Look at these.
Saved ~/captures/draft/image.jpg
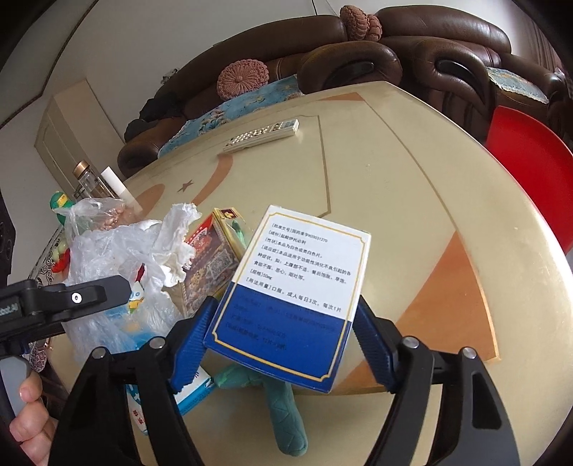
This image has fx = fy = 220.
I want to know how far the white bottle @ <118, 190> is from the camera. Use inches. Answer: 24.9 in
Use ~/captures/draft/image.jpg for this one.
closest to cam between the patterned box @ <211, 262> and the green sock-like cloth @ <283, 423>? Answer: the green sock-like cloth
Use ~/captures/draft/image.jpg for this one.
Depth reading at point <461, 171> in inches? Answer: 6.3 in
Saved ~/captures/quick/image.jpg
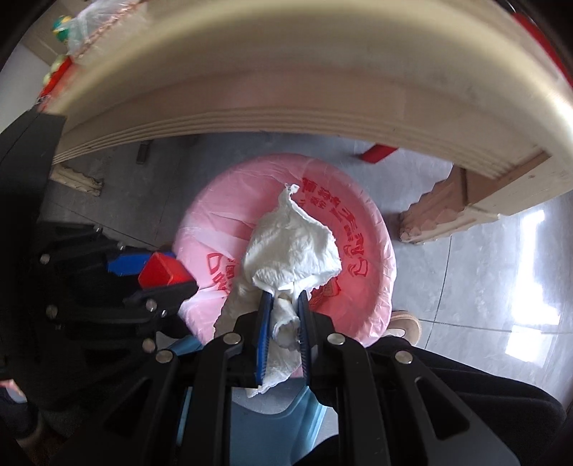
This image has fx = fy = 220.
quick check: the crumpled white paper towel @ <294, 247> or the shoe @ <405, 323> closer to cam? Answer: the crumpled white paper towel
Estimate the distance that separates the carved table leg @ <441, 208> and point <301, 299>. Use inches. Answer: 10.7 in
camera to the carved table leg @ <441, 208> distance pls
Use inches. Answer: 9.9 in
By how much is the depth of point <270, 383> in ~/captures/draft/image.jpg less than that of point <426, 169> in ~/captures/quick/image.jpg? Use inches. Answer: 14.3 in
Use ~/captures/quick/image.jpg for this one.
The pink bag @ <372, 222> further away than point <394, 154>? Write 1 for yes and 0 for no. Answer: 0
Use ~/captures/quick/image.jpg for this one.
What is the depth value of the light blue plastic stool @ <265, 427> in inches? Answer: 10.1 in
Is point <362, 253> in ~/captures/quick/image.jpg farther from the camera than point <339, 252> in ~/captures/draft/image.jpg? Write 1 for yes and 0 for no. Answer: 1
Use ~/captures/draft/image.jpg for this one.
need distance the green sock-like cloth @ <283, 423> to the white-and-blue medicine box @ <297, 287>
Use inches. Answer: 2.8 in
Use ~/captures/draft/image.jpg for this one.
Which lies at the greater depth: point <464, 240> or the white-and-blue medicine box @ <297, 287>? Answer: point <464, 240>
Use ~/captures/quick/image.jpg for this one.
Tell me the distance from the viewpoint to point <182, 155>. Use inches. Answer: 24.3 in
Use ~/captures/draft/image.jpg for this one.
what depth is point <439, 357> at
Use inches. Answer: 2.4 in
